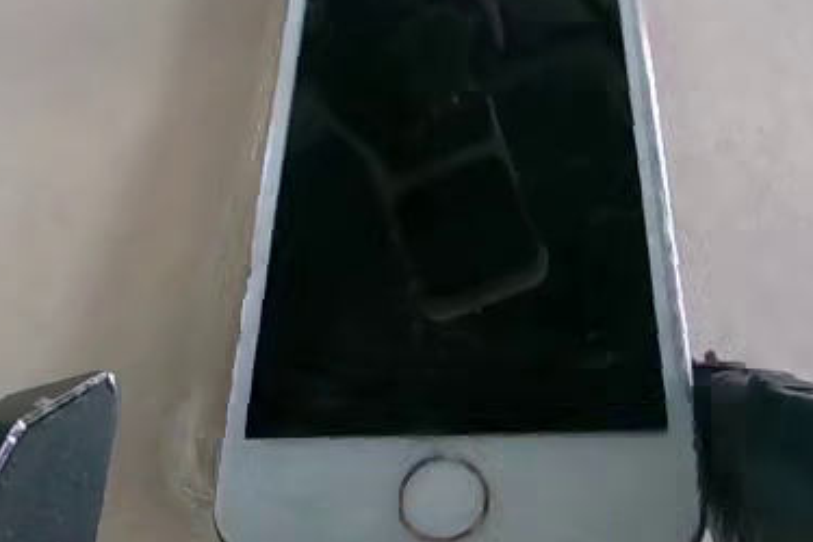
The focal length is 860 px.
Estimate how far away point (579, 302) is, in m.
0.105
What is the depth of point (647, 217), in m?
0.109
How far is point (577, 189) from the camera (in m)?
0.112
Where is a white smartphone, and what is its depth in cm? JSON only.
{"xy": [462, 397], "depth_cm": 10.2}
